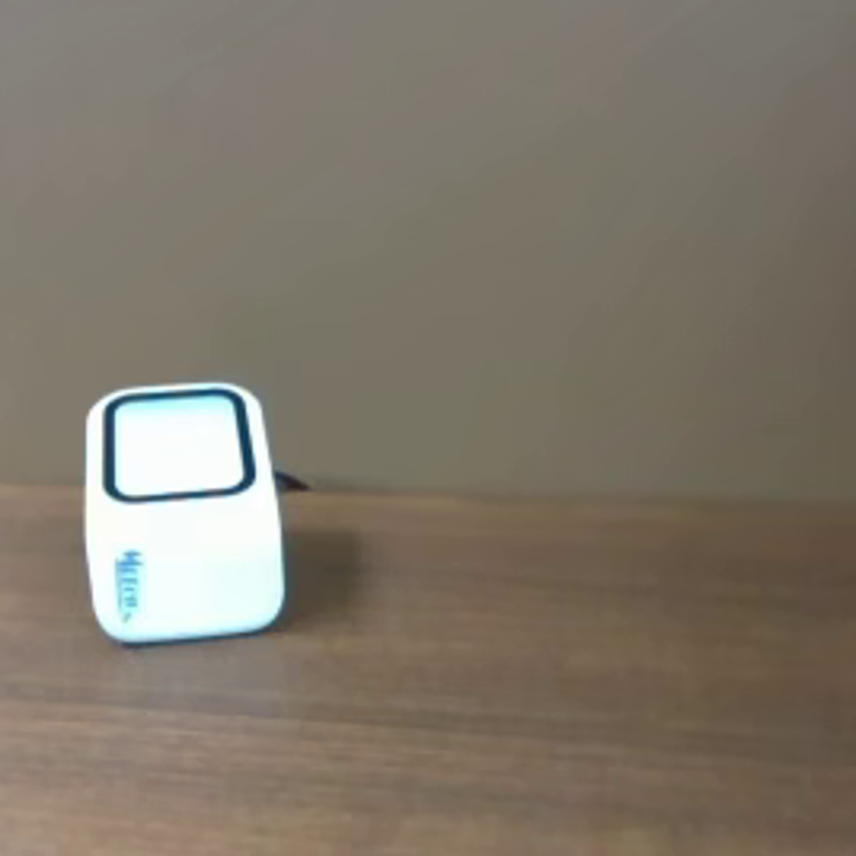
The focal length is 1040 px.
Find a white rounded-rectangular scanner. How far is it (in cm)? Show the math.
Position in the image: (177, 503)
Endpoints: (88, 518), (276, 506)
Apparent size = sqrt((276 - 88)**2 + (518 - 506)**2) = 188 px
Physical size ~ 8.7 cm
Distance from the camera = focal length * physical size / apparent size = 1040 * 8.7 / 188 = 48.1 cm
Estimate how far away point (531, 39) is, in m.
0.522
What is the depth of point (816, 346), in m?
0.574
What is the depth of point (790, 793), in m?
0.385
